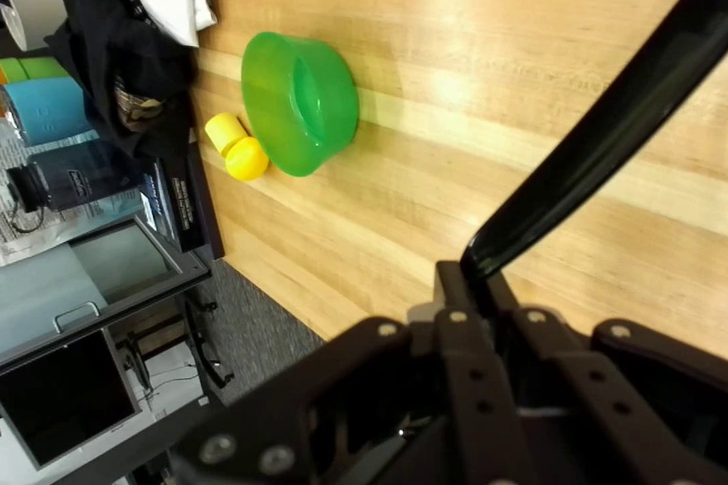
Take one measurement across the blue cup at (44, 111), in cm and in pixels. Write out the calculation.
Actual span ≈ 8.2 cm
Opposite edges: (37, 79), (52, 141)
Apparent span = √((52 − 37)² + (141 − 79)²) = 64 px
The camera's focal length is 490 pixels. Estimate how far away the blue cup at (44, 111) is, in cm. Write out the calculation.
Distance from the camera = focal length × actual span ÷ apparent span = 490 × 8.2 ÷ 64 = 62.8 cm
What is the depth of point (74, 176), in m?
0.72
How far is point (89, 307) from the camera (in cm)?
327.6
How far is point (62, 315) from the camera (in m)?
3.17
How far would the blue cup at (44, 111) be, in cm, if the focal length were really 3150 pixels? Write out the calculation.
Distance from the camera = focal length × actual span ÷ apparent span = 3150 × 8.2 ÷ 64 = 403.6 cm
